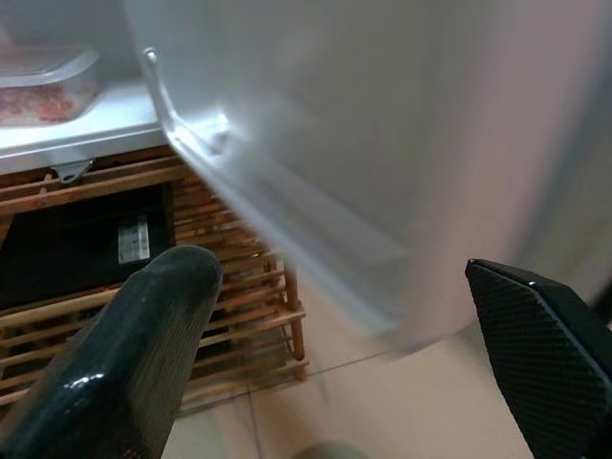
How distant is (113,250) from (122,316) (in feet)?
1.816

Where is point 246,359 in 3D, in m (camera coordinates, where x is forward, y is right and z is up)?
(0.902, -0.149, -0.300)

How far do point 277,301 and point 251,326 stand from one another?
2.90 inches

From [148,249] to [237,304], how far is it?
11.36 inches

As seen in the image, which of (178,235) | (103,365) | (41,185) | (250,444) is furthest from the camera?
(250,444)

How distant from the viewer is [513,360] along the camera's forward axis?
81 millimetres

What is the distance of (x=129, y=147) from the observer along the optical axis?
1.530 ft

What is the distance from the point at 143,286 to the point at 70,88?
19.89 inches

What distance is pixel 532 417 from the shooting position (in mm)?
74

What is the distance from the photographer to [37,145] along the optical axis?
0.443 meters

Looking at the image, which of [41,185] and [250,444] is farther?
[250,444]

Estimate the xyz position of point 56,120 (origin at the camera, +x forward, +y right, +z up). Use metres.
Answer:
(0.468, -0.310, 0.135)

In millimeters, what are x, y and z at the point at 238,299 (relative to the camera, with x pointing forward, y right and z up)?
(805, -149, -144)

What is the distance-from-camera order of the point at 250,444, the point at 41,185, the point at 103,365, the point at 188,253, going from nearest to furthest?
the point at 103,365 < the point at 188,253 < the point at 41,185 < the point at 250,444

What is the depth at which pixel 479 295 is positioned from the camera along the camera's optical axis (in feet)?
0.314

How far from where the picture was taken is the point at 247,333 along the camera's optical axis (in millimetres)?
782

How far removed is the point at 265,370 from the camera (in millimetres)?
889

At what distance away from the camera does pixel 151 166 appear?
1.524 ft

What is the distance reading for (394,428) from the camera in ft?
2.655

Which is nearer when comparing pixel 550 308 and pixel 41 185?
pixel 550 308

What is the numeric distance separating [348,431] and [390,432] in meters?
0.087

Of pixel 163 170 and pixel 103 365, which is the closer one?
pixel 103 365

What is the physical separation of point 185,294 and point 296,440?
84.6 centimetres
